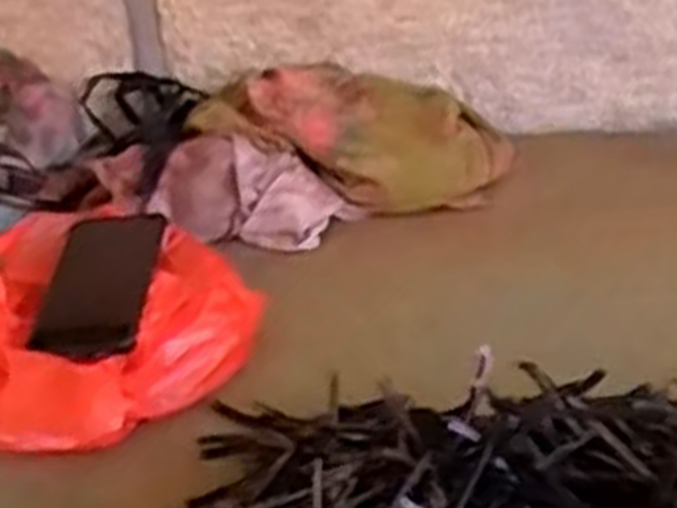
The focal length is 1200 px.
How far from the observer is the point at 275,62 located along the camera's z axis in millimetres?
1153

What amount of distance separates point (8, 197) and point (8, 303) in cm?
23.7

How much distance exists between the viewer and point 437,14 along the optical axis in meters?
1.102

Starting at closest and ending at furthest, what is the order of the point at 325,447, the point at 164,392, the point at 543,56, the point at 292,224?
the point at 325,447, the point at 164,392, the point at 292,224, the point at 543,56

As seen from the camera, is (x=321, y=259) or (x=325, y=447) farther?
(x=321, y=259)

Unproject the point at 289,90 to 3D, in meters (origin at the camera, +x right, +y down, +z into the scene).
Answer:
(-0.043, -0.143, 1.055)

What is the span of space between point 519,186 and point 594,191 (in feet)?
0.204

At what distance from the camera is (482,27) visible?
1.106 metres

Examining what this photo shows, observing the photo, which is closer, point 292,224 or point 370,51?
point 292,224

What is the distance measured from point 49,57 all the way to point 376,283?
0.427 m

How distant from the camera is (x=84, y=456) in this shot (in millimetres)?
774

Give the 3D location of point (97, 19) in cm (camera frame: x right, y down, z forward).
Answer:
(-22.9, -22.2, 114.5)

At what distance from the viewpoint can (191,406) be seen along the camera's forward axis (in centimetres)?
81.6

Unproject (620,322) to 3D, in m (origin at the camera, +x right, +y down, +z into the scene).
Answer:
(0.204, 0.050, 0.863)

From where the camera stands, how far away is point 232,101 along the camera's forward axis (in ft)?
3.596

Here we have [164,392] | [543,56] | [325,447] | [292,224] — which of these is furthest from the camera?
[543,56]

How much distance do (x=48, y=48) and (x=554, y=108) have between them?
0.491 meters

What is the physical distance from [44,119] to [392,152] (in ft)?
1.114

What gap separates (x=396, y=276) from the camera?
0.957 metres

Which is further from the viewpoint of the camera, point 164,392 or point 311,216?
point 311,216

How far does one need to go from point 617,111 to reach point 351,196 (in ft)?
0.967

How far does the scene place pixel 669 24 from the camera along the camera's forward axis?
108.2 centimetres

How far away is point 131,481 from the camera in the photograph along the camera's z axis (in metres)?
0.765
